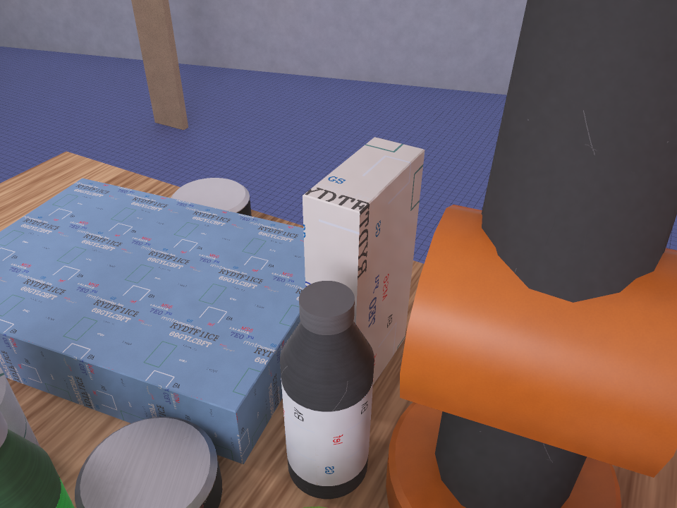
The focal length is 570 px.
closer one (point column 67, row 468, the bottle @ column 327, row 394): The bottle @ column 327, row 394
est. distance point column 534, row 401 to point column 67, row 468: 31.7 cm
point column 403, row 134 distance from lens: 285.3 cm
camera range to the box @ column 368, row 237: 34.6 cm
